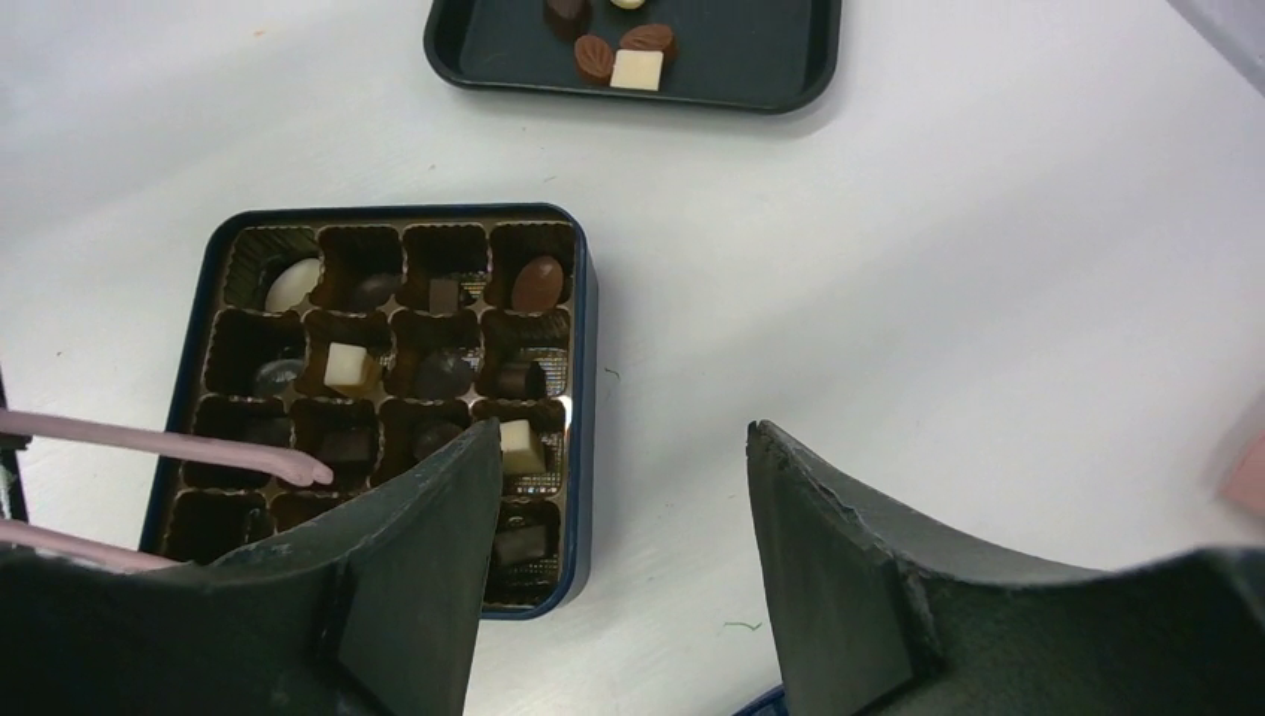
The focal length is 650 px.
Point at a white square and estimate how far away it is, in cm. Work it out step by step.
Pixel: (639, 63)
Edges: (613, 67), (660, 71)
Size in the image = √((660 - 613)² + (71 - 67)²) = 47 px
Real size ≈ 2.7 cm
Depth = focal length · real size / size in the image = 650 · 2.7 / 47 = 37.3 cm
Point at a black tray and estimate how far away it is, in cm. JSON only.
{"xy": [752, 66], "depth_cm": 38.2}
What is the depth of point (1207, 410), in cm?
30.9
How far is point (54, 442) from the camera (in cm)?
34.5
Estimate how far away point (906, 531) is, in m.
0.083
